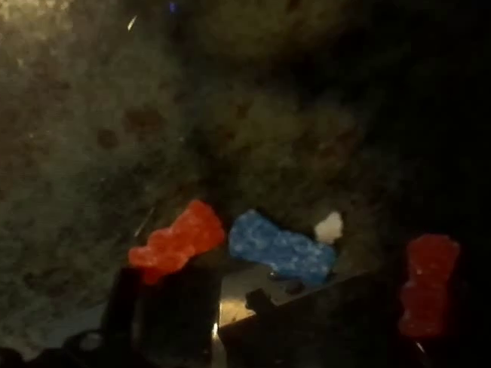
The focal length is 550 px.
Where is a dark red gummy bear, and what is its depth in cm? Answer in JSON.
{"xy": [430, 285], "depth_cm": 15.3}
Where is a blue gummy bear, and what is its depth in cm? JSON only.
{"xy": [279, 246], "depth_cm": 15.6}
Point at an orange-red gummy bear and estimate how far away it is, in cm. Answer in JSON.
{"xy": [182, 237], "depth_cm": 15.4}
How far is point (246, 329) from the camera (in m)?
0.169
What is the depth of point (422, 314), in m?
0.156
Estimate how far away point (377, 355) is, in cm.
16.8
